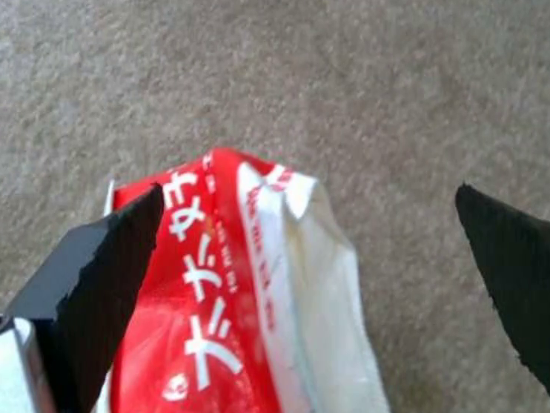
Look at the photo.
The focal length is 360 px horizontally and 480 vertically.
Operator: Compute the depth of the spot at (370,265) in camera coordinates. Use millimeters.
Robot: The spot at (370,265) sits about 171 mm away.
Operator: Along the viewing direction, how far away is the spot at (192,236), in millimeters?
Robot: About 147 mm from the camera.
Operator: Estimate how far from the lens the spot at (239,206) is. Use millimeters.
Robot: Estimated at 133 mm.
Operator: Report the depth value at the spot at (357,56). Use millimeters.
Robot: Depth: 231 mm.
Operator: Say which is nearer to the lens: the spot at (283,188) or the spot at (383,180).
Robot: The spot at (283,188) is nearer the lens.
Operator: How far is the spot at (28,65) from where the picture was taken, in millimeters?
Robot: Roughly 260 mm.
